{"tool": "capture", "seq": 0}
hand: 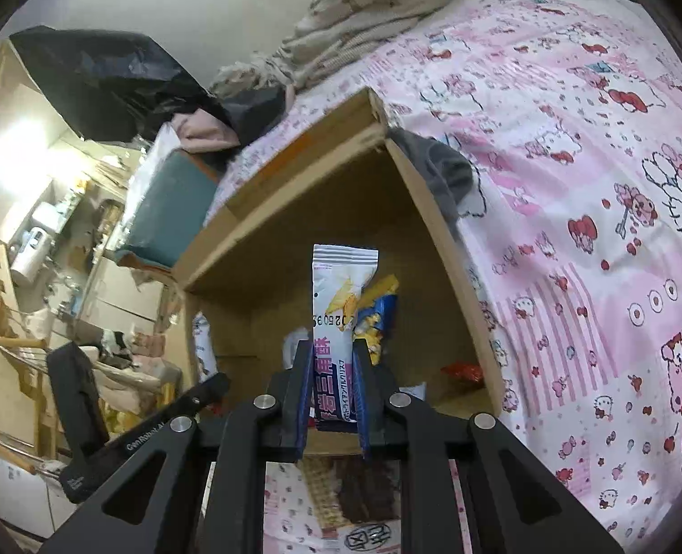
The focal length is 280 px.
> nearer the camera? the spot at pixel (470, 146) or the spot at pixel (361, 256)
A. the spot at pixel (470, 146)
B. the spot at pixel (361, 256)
B.
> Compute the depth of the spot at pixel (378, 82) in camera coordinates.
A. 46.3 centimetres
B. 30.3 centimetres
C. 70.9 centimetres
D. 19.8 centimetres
A.
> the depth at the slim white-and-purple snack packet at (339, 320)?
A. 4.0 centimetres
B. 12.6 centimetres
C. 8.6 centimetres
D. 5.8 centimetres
B.
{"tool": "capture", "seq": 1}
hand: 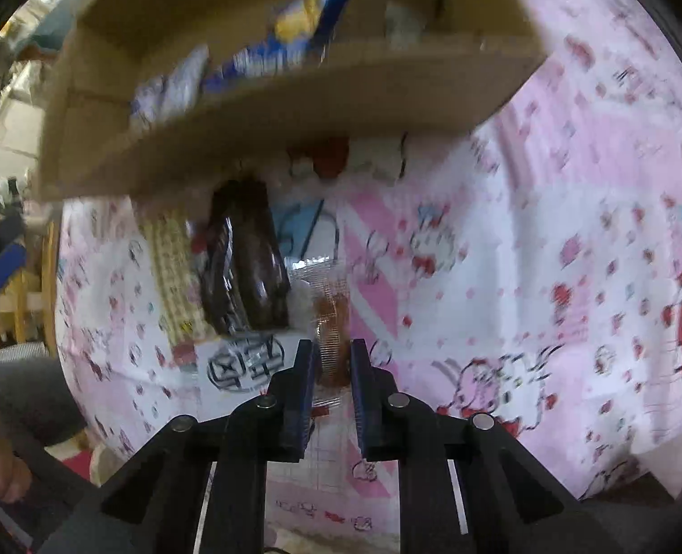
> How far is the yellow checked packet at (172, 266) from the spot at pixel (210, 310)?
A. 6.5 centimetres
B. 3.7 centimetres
B.
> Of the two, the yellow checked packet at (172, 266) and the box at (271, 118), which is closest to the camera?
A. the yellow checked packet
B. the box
B.
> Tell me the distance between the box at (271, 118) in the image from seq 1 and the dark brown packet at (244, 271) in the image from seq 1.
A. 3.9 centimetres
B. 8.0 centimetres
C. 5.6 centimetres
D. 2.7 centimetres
B.
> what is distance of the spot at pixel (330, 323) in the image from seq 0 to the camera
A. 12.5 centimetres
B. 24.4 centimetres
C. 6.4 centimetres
A.
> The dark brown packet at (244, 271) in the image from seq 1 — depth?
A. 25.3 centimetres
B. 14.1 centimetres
B.
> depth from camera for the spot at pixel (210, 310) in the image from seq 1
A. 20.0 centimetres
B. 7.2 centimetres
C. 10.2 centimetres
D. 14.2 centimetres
D.
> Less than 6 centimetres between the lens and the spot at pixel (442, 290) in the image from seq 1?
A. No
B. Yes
A.
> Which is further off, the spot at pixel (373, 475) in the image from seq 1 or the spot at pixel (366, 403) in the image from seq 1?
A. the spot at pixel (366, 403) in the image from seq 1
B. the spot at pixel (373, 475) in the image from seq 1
B.
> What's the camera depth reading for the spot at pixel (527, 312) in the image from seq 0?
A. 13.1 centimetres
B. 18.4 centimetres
B.
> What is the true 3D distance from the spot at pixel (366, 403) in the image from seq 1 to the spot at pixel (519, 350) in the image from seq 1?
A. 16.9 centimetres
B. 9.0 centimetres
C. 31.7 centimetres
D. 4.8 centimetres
B.
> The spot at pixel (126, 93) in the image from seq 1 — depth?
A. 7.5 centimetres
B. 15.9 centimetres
B.
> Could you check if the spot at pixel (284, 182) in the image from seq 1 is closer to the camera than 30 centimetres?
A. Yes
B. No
A.
